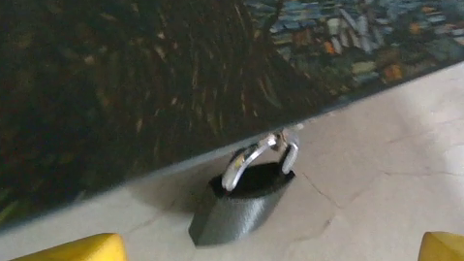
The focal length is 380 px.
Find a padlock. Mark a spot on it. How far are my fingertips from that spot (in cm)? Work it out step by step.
Where the fingertips would meet: pixel (271, 254), depth: about 9.3 cm
Padlock: pixel (240, 199), depth: about 11.6 cm
Ahead = object depth - fingertip depth = 11.6 - 9.3 = 2.3 cm
Right of the fingertips: about -0.9 cm
Down from the fingertips: about -0.8 cm
Straight-line distance = sqrt(ahead^2 + right^2 + down^2) = sqrt(2.3^2 + (-0.9)^2 + (-0.8)^2) = 2.6 cm
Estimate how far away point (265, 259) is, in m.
0.151
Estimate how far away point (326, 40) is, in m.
0.085
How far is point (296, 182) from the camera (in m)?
0.166
